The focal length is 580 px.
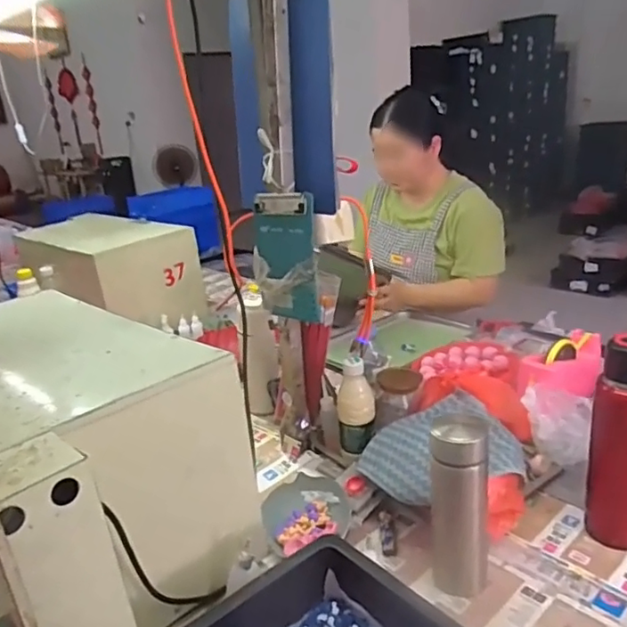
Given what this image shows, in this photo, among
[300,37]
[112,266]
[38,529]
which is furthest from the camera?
[112,266]

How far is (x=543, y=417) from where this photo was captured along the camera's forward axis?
90.3cm

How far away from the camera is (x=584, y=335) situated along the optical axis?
109.0cm

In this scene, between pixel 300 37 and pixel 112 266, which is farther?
pixel 112 266

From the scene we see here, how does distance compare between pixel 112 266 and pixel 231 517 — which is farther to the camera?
pixel 112 266

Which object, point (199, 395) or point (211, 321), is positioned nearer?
point (199, 395)

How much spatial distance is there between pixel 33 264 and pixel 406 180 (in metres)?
1.10

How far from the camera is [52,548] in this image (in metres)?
0.47

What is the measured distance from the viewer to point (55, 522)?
0.47 meters

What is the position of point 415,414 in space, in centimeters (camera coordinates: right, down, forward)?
(16.0, 15.8, 91.0)

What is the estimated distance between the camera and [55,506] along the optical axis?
0.47 m

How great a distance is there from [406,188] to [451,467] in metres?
1.02

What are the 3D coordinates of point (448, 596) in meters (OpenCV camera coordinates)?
(0.161, 0.338, 0.694)

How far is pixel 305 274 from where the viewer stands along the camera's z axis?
2.688 feet

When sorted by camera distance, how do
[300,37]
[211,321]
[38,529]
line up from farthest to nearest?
[211,321], [300,37], [38,529]

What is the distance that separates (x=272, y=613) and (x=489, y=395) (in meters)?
0.48

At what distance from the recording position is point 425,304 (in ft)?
4.98

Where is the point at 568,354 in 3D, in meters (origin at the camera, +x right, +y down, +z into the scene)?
(0.459, 0.075, 1.045)

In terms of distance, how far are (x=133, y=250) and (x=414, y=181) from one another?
0.74 m

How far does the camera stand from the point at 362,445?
913mm

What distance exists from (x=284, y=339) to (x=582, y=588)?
1.655ft

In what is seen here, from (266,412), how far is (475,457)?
58.9cm

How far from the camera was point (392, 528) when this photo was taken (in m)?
0.80
